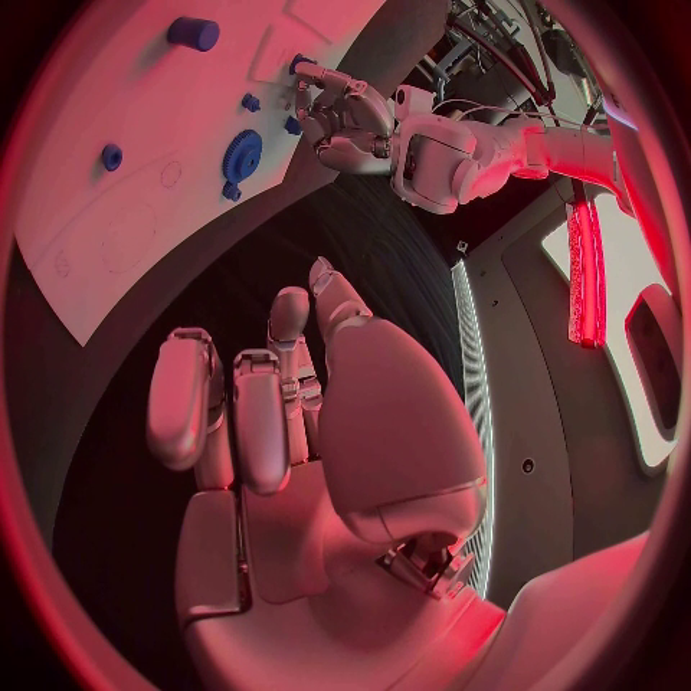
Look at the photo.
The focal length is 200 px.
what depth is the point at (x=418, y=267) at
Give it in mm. 1739 mm
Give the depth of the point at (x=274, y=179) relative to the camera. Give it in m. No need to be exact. 0.30 m
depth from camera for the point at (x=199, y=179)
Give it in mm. 149 mm
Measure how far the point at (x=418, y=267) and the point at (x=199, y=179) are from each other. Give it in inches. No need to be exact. 74 in
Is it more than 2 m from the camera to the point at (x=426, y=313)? no
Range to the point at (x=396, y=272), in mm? 1377 mm
